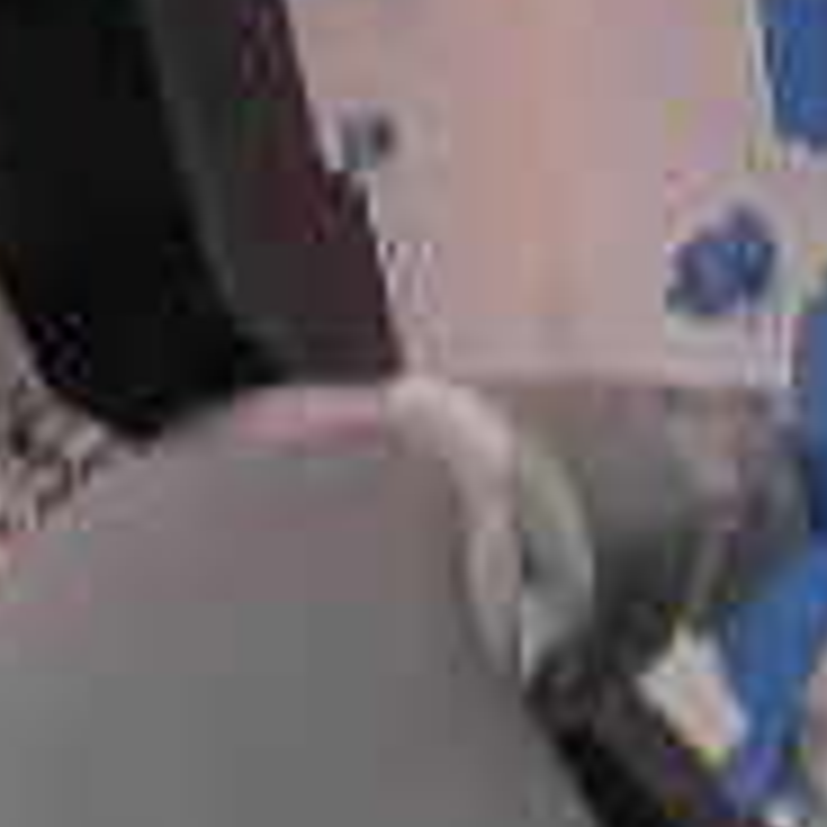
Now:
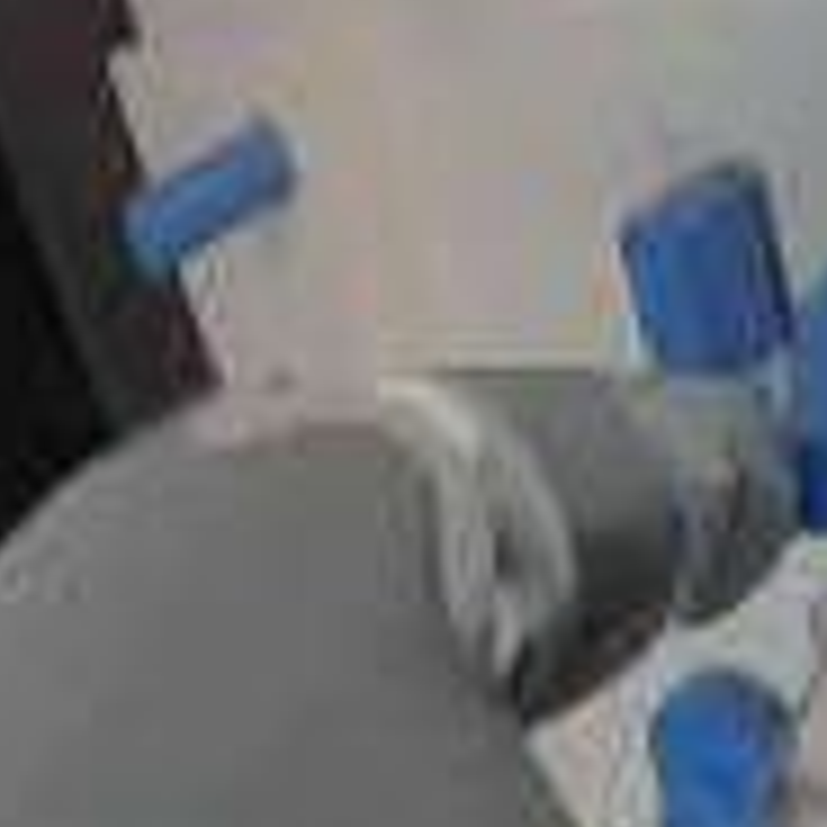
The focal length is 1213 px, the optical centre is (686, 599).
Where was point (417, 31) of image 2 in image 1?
out of view
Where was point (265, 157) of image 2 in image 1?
out of view
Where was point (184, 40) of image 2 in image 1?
out of view
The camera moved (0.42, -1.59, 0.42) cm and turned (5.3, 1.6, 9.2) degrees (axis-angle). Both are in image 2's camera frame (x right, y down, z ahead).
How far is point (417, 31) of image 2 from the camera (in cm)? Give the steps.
Match in image 1: out of view, so can't triangulate
Depth ~ 21.3 cm
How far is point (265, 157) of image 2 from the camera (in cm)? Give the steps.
Match in image 1: out of view, so can't triangulate
Depth ~ 25.8 cm
